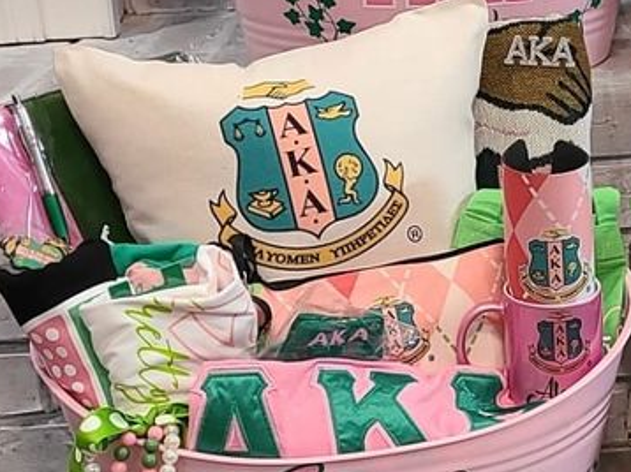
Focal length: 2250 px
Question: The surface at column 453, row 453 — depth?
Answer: 1.82 m

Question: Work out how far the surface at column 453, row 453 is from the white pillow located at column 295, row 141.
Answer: 0.32 m

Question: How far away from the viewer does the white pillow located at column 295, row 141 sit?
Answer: 1.95 m

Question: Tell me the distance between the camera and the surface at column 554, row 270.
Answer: 1.88 m

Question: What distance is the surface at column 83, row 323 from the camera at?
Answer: 1.80 m

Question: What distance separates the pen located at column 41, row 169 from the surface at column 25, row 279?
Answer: 0.17 m

